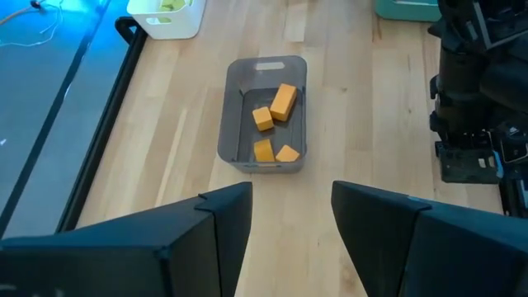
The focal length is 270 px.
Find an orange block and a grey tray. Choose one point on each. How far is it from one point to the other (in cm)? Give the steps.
Orange block: at (286, 94), depth ≈ 49.6 cm
Grey tray: at (257, 74), depth ≈ 51.7 cm
Difference across the image ≈ 6.9 cm
Depth difference = 51.7 − 49.6 = 2.1 cm
Total distance = √(difference across the image² + depth difference²) = √(6.9² + 2.1²) = 7.2 cm
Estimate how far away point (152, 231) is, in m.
0.050
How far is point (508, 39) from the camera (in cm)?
23.2
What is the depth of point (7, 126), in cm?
173.2
